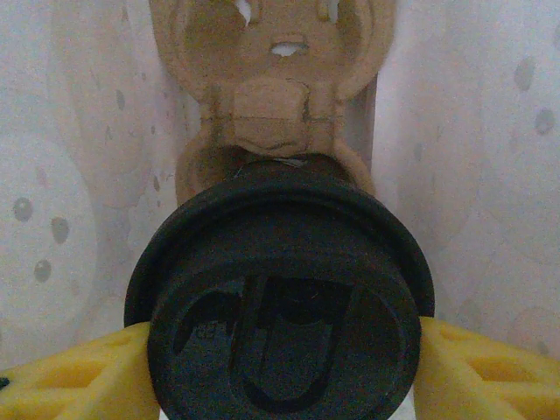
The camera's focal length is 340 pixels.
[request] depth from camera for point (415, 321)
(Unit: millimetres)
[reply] 79 millimetres
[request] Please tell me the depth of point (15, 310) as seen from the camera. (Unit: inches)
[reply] 3.2 inches
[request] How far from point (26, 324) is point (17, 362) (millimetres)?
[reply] 9 millimetres
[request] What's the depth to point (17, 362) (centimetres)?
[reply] 8.3 centimetres
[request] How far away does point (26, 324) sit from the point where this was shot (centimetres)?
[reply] 8.5 centimetres
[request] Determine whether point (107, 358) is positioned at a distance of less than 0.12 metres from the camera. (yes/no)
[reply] yes
